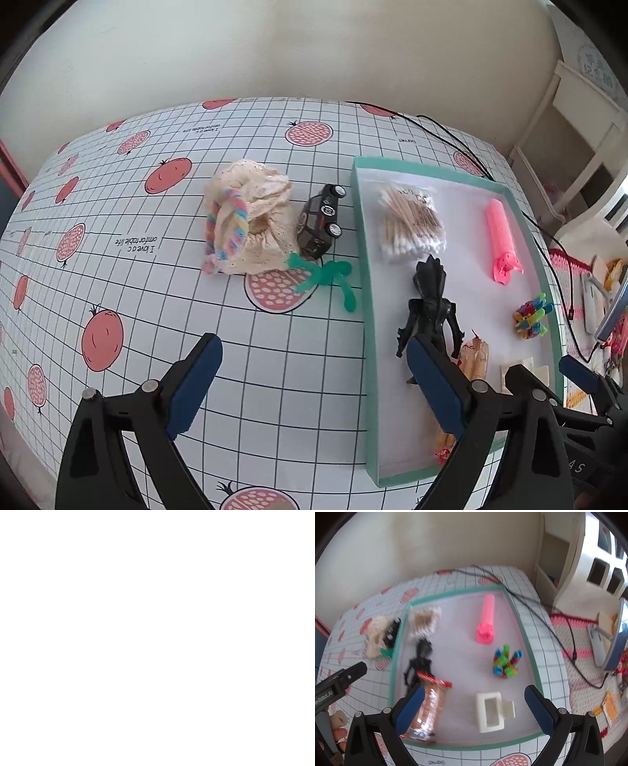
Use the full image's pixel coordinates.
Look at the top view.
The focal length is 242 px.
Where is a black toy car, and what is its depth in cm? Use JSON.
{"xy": [322, 219], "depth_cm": 18.6}
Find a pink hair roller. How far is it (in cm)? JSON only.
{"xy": [501, 239], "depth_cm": 20.4}
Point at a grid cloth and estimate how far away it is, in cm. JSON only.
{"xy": [156, 275], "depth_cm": 19.7}
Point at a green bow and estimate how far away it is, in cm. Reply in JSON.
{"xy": [327, 278], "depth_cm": 19.0}
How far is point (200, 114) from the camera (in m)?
0.33
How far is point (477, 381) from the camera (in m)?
0.07
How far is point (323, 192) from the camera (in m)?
0.20
